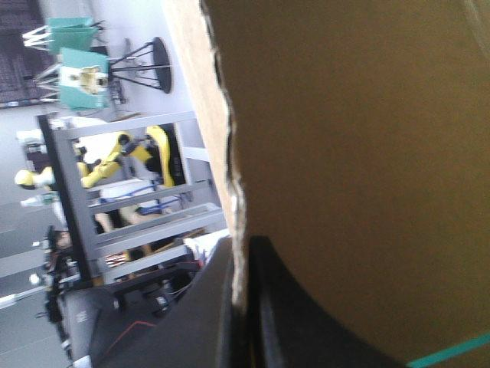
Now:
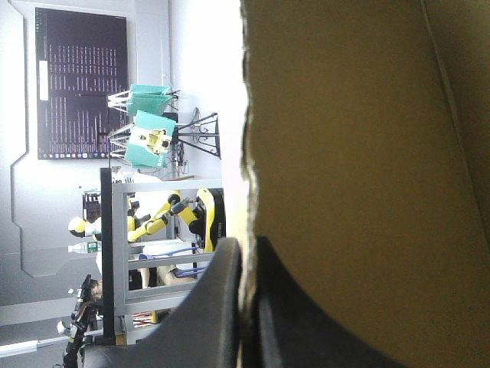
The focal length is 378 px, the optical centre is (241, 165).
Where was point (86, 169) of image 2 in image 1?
[19, 119]
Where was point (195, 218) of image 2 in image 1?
[149, 156]
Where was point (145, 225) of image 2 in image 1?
[98, 169]
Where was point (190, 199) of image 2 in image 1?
[140, 137]
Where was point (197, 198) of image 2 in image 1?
[147, 136]
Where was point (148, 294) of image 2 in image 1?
[117, 236]
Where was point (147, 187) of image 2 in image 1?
[91, 131]
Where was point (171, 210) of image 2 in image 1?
[122, 151]
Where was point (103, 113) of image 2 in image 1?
[22, 54]
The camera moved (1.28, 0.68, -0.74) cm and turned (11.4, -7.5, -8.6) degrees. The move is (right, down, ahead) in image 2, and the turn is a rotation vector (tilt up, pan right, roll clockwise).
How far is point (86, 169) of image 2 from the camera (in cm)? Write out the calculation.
In image 1: (19, 119)
Lens distortion: small
Corrected for the turn = (19, 119) rotated by (-11.4, 7.5, 8.6) degrees = (86, 168)
Parallax in y = 168 - 169 = -1 px, too small to triangulate
Estimated depth ~ 492.3 cm
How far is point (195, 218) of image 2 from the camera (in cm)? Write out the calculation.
In image 1: (149, 156)
Lens distortion: small
Corrected for the turn = (149, 156) rotated by (-11.4, 7.5, 8.6) degrees = (196, 221)
Parallax in y = 221 - 218 = 3 px, too small to triangulate
Estimated depth ~ 358.1 cm
